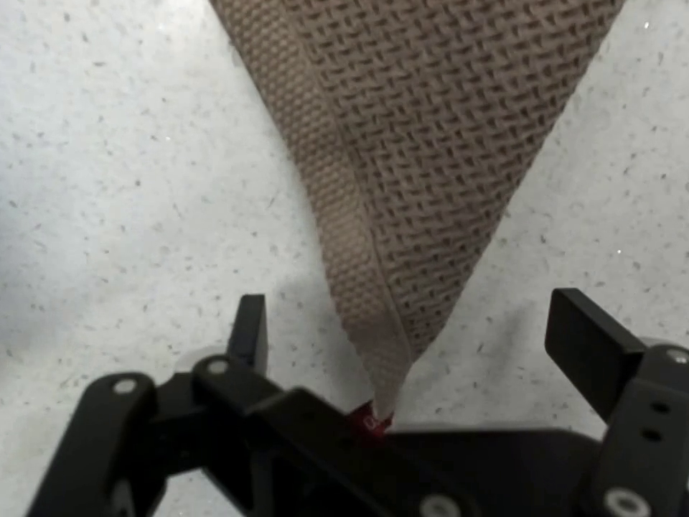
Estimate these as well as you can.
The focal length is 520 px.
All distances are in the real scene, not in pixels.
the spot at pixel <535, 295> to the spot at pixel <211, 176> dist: 11.7 centimeters
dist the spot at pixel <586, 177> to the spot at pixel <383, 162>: 6.6 centimeters
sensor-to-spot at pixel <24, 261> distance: 18.1 centimeters
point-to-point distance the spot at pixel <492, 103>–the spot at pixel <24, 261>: 16.6 centimeters
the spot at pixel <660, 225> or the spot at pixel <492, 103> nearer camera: the spot at pixel <492, 103>
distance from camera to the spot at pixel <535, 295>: 18.4 centimeters
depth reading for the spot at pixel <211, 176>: 17.1 centimeters
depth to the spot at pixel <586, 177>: 17.1 centimeters
